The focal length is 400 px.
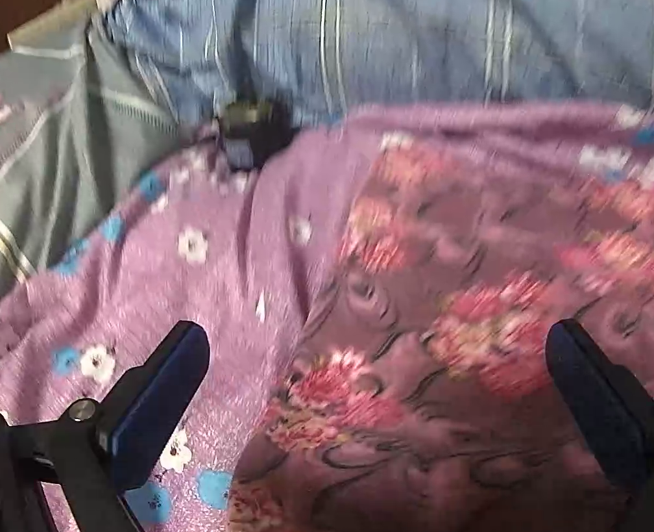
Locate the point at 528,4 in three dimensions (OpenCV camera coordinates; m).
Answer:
(0.150, -0.196, 0.226)

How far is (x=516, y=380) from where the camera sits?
0.141 metres

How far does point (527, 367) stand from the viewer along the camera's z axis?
0.144 metres

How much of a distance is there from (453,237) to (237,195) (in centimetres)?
16.6

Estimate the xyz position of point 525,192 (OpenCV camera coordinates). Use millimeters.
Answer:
(122, -43, 221)

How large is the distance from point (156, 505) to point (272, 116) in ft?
1.022

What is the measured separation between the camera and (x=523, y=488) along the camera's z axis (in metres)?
0.106

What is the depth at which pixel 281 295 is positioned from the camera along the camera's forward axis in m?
0.212

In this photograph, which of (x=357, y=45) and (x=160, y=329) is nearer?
(x=160, y=329)

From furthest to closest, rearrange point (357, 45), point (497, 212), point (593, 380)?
point (357, 45) → point (497, 212) → point (593, 380)

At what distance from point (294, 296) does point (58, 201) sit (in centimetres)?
22.4

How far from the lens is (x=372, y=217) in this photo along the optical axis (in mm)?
223

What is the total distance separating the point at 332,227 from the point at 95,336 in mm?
169

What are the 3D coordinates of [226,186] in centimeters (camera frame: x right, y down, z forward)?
(-8.3, -6.3, 31.3)

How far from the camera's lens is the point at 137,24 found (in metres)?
0.355

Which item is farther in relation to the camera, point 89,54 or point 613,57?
point 89,54

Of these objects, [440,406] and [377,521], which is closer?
[377,521]

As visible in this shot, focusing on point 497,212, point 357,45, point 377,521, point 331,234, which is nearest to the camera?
point 377,521

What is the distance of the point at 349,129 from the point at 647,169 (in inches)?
10.01

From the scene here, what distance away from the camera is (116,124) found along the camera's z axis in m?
0.323

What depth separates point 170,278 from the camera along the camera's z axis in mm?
241

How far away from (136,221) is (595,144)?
35.3 cm

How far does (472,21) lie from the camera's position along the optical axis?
0.250 m
